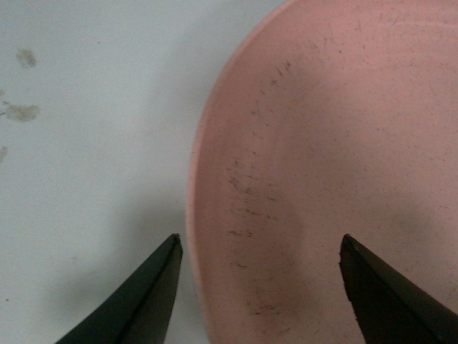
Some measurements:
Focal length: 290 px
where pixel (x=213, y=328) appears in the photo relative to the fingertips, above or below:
below
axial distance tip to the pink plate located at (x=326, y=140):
1.7 inches
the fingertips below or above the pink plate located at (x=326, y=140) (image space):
below
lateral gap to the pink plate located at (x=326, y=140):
right 1.4 inches
